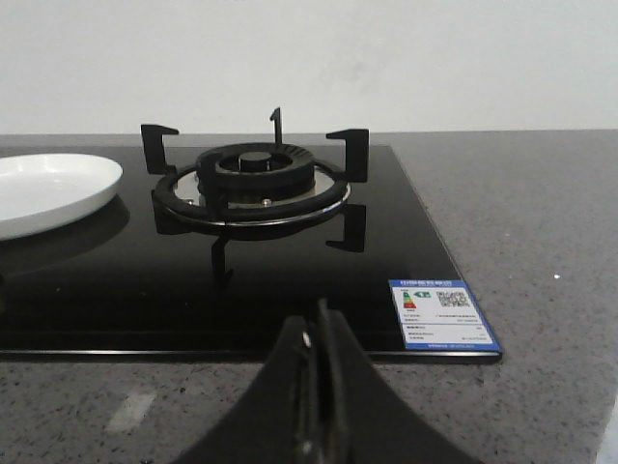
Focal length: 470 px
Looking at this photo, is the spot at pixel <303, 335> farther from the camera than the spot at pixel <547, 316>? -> no
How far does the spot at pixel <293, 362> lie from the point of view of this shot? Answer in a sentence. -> The photo places the spot at pixel <293, 362> at a depth of 8.5 cm.
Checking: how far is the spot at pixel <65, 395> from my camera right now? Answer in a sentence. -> Measured from the camera, the spot at pixel <65, 395> is 22.1 cm away.
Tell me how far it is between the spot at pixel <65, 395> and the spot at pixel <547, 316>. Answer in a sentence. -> The spot at pixel <65, 395> and the spot at pixel <547, 316> sit about 25.8 cm from each other.
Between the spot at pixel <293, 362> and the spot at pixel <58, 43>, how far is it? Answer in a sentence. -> A straight line from the spot at pixel <58, 43> to the spot at pixel <293, 362> would be 72.6 cm long.
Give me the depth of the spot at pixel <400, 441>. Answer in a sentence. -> Measured from the camera, the spot at pixel <400, 441> is 6.2 cm away.
